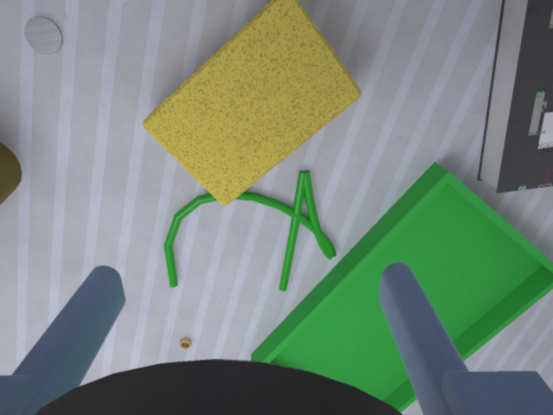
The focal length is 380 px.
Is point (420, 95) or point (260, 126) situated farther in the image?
point (420, 95)

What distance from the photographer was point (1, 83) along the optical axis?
24.1cm

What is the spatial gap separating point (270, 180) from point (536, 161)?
18.9 cm

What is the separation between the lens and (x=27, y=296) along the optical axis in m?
0.311

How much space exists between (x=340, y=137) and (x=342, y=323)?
0.568 ft

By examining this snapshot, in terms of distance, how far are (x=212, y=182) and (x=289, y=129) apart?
0.059 metres

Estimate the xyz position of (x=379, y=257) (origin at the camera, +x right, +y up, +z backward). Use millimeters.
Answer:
(87, -42, -320)

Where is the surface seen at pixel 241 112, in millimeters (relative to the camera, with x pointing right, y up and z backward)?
(-21, 56, -226)

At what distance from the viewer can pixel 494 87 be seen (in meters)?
0.266

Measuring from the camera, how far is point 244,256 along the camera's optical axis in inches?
12.27

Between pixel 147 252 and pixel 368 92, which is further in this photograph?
pixel 147 252

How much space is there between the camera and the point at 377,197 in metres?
0.299

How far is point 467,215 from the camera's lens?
1.016 feet

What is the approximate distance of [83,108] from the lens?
252mm

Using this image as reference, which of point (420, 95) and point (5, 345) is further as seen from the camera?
point (5, 345)

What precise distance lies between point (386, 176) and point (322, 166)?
0.168 ft

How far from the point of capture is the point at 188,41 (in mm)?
240
